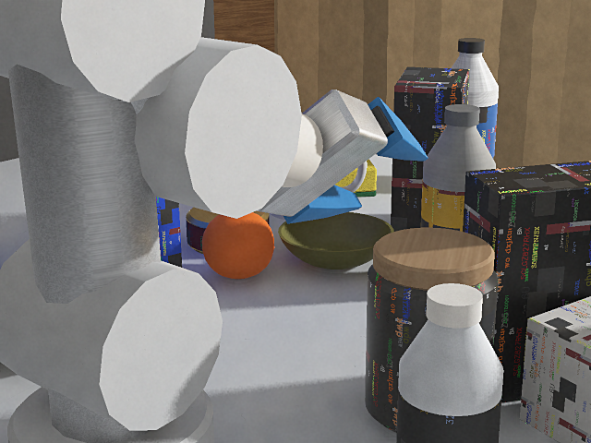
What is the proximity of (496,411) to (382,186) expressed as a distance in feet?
2.170

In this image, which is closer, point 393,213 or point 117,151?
point 117,151

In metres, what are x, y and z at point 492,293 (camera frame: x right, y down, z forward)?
(0.129, 0.047, 0.640)

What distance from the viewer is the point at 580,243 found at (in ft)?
2.221

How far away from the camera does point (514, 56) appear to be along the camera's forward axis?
155.67 inches

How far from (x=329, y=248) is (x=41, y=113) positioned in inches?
19.44

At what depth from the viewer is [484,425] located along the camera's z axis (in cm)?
53.4

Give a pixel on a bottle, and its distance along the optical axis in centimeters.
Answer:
(450, 374), 52.4 centimeters

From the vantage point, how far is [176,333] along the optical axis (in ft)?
1.922

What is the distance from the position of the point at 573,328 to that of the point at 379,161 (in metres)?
0.666

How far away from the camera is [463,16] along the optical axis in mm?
4111

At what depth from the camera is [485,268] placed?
24.84 inches

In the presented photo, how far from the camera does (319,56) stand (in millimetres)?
4872

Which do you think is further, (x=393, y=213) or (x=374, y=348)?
(x=393, y=213)

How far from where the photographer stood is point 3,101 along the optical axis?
4.190 ft

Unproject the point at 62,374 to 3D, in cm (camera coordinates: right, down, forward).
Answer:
(-13.5, 8.9, 56.8)

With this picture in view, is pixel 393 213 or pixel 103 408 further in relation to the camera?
pixel 393 213

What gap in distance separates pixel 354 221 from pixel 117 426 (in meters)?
0.457
